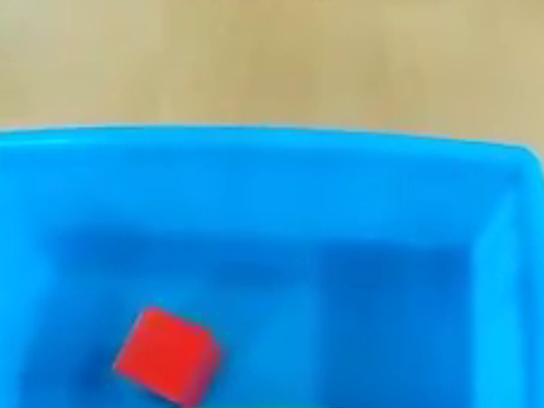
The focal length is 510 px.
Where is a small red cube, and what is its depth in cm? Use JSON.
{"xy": [171, 356], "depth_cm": 18.5}
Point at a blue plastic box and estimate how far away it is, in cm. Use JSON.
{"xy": [375, 277], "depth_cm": 22.2}
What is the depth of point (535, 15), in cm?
129.5
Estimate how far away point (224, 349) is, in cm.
21.5
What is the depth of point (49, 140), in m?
0.186
